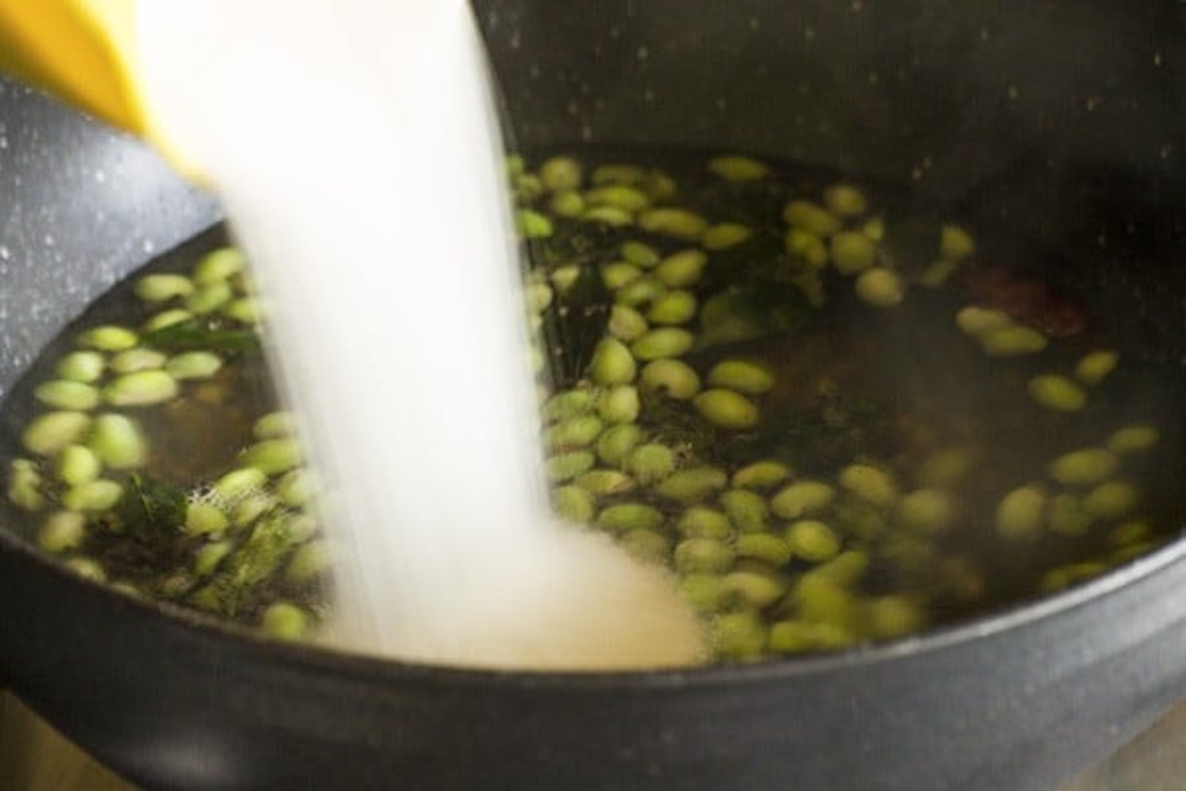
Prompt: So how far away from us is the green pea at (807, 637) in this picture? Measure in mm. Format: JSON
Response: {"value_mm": 429}

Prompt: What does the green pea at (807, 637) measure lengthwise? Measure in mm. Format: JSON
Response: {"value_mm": 15}

